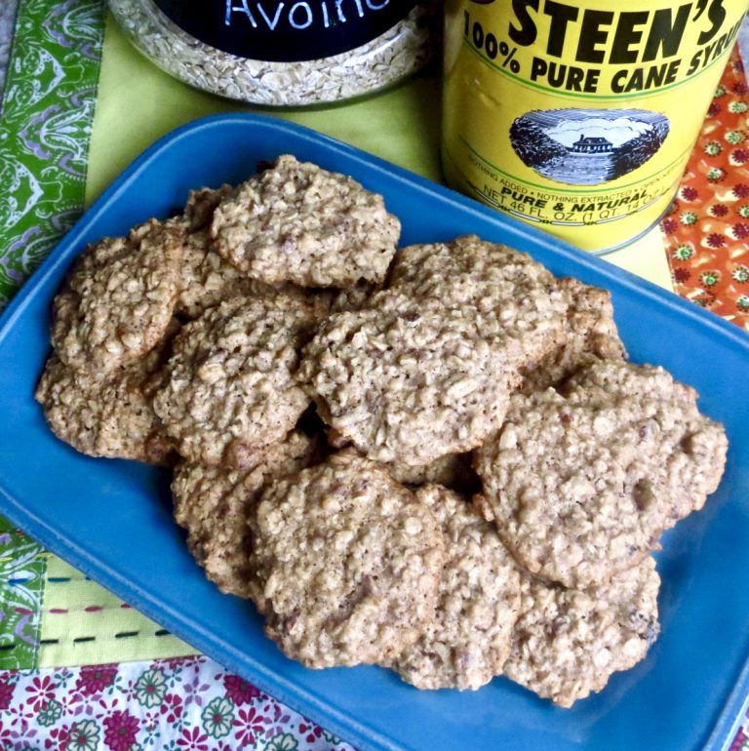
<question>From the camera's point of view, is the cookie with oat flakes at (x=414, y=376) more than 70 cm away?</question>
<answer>No.</answer>
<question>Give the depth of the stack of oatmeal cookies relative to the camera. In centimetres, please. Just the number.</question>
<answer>42.9</answer>
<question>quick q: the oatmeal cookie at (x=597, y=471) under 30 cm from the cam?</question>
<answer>No.</answer>
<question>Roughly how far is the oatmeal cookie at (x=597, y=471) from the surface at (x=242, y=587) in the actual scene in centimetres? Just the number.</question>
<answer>12.5</answer>
